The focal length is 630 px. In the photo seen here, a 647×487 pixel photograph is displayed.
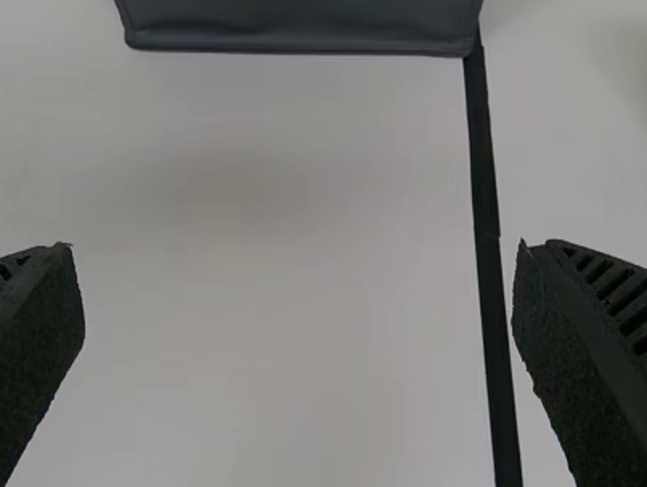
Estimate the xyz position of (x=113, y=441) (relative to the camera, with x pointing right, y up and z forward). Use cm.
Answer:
(-13.5, -12.7, 41.3)

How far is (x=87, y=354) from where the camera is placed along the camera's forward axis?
0.435 m

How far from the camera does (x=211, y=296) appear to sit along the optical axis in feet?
1.474

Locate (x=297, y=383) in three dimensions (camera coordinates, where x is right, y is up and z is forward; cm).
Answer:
(-1.7, -9.3, 42.5)

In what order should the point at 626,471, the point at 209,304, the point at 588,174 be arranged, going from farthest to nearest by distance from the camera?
the point at 588,174 → the point at 209,304 → the point at 626,471

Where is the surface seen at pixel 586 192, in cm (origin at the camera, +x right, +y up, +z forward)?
(20.2, 3.9, 47.5)

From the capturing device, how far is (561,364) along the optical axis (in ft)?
0.309

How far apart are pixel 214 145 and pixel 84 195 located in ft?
0.344

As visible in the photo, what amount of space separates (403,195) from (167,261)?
181mm

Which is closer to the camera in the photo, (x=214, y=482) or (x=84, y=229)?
(x=214, y=482)

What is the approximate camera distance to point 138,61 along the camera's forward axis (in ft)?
1.738

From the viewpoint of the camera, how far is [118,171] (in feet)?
1.607

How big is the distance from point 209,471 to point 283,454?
4.7 cm

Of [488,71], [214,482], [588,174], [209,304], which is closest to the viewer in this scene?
[214,482]

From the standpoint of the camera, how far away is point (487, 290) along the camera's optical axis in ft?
1.469

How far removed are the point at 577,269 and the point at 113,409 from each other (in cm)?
37.9

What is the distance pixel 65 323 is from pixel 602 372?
0.086 m

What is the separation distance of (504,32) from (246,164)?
0.829ft

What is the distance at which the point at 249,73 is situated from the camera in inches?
20.58

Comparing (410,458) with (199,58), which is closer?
(410,458)

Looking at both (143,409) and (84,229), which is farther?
(84,229)

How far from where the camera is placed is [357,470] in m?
0.403

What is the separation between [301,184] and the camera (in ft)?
1.583
